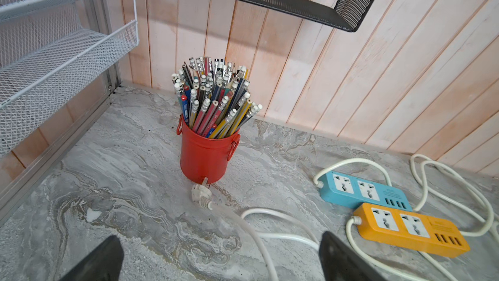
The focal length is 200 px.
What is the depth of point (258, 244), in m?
0.285
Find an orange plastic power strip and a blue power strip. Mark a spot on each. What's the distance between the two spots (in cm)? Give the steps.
Orange plastic power strip: at (389, 225), depth ≈ 32.9 cm
Blue power strip: at (347, 191), depth ≈ 36.7 cm
Gap across the image ≈ 6.2 cm
Depth gap = 36.7 - 32.9 = 3.8 cm
Straight-line distance = √(gap across the image² + depth gap²) = √(6.2² + 3.8²) = 7.3 cm
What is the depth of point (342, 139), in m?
0.560
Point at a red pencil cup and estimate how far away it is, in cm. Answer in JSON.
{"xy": [206, 154], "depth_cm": 30.6}
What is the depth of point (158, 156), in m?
0.386
